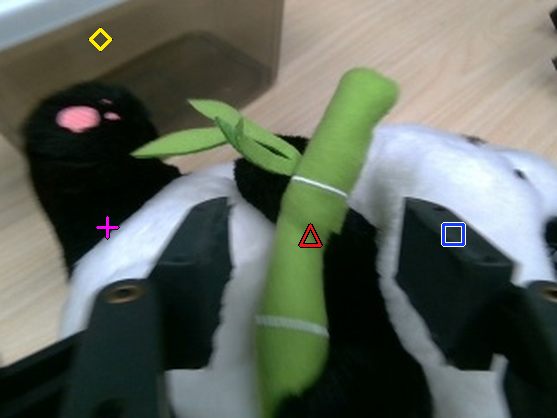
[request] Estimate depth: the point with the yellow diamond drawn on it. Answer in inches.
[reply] 7.3 in
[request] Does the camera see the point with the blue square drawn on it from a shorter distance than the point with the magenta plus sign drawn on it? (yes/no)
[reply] yes
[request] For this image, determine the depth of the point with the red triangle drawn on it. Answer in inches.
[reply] 5.2 in
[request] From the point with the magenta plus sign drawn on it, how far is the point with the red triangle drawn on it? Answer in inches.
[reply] 3.6 in
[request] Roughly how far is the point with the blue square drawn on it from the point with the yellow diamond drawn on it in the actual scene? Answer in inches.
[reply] 7.3 in
